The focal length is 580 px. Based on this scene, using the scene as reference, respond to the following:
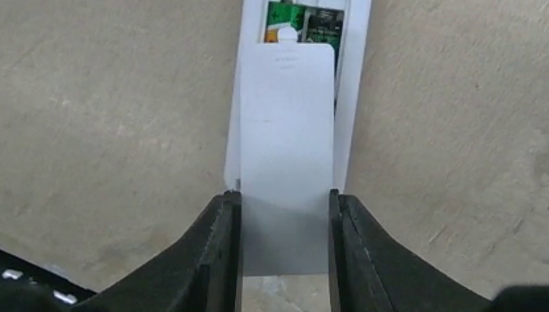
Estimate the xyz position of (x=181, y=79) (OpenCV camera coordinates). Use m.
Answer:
(-0.030, -0.025, 0.185)

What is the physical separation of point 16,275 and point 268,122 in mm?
119

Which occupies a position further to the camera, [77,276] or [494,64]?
[77,276]

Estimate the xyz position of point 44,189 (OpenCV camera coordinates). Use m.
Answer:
(-0.079, 0.011, 0.201)

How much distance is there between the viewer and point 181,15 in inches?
7.10

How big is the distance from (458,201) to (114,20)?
125 mm

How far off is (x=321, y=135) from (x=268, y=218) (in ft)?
0.084

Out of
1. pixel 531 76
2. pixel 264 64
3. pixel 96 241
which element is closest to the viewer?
pixel 264 64

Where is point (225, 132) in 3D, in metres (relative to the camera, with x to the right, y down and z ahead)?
(-0.016, -0.008, 0.188)

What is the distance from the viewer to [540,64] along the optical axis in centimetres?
17.0

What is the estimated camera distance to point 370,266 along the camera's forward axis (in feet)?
0.319

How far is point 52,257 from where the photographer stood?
206 mm

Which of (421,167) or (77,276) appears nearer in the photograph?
(421,167)

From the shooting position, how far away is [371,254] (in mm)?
104

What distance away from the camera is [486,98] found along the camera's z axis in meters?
0.174

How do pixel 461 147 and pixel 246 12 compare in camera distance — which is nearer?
pixel 246 12

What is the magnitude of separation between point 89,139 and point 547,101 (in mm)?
148

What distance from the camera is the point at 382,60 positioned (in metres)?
0.176

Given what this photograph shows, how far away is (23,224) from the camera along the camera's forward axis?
205 mm

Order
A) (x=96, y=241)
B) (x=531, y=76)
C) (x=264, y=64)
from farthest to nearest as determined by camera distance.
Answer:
(x=96, y=241)
(x=531, y=76)
(x=264, y=64)

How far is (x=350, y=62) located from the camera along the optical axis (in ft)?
0.516

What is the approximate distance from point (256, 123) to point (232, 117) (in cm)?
2.7
